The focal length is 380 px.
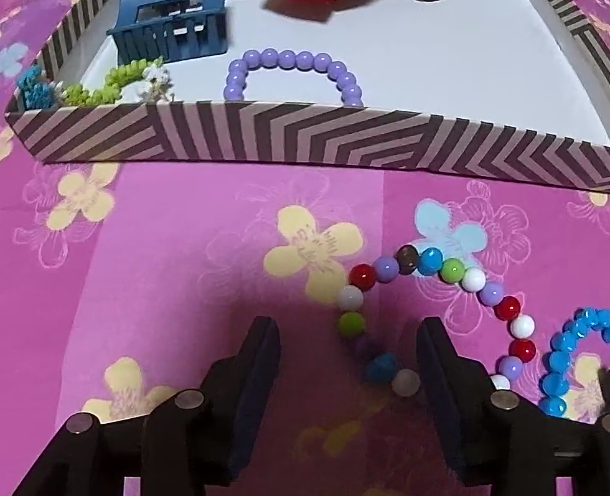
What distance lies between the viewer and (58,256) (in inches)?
5.53

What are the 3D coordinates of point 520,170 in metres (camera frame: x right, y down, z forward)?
(0.096, -0.034, 0.149)

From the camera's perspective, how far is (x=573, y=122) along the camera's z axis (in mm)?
182

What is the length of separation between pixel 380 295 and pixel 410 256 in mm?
18

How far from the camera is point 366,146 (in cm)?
14.3

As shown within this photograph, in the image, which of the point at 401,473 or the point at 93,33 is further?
the point at 93,33

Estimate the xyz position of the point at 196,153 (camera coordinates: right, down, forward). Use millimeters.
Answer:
(-46, -39, 152)

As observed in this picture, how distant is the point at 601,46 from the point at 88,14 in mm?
330

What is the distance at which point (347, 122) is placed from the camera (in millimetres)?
130

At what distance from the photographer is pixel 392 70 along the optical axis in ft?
0.614

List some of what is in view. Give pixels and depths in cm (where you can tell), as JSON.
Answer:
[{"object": "multicoloured bead bracelet", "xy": [449, 274]}, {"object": "purple bracelet", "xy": [293, 73]}, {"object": "striped box", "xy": [349, 137], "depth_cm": 13.9}]

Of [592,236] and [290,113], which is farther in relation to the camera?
[592,236]

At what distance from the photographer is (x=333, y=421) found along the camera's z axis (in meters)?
0.120

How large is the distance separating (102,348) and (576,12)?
0.351 meters

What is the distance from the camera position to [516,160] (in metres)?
0.142

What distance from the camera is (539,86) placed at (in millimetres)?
193

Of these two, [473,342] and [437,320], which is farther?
[473,342]

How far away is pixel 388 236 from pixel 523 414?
9.2cm
